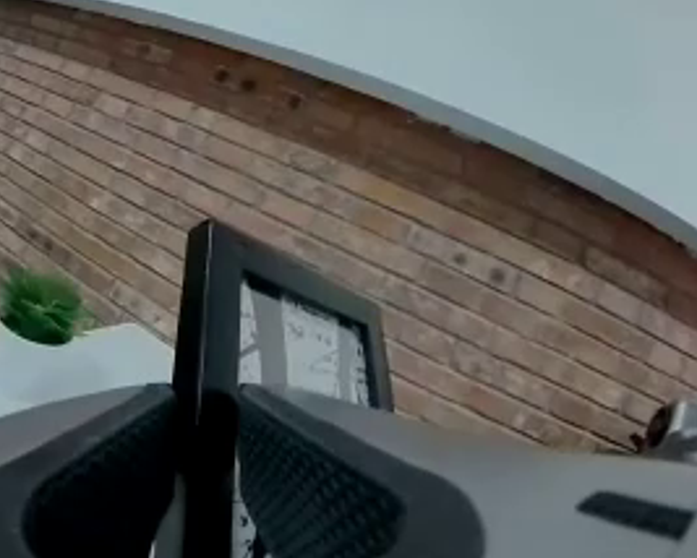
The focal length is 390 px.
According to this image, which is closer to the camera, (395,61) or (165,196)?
(395,61)

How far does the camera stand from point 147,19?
0.704 meters

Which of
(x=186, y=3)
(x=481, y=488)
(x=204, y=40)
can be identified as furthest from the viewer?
(x=204, y=40)

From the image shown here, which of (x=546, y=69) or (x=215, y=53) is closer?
(x=546, y=69)

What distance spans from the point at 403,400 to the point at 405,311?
17.8 cm

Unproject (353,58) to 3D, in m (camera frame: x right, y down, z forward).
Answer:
(0.030, -0.402, 0.677)

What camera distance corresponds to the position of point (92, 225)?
0.811 meters

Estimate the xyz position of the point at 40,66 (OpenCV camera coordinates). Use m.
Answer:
(-0.860, -0.604, 0.786)

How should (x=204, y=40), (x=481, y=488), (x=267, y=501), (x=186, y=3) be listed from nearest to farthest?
(x=481, y=488), (x=267, y=501), (x=186, y=3), (x=204, y=40)

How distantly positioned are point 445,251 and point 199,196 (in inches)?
20.87

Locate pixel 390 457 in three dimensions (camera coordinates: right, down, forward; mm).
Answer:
(10, 37, 85)

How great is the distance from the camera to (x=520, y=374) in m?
0.843

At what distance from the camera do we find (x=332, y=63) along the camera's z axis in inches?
26.67

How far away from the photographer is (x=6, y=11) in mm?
769

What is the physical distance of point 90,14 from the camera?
2.564 feet

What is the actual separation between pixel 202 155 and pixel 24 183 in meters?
0.544

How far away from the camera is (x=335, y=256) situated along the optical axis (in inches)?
32.51

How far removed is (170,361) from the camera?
766 millimetres

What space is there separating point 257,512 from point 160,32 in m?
1.060

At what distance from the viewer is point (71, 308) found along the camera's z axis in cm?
42.4

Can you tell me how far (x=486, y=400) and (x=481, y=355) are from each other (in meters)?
0.092

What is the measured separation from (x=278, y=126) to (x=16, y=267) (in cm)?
79.7
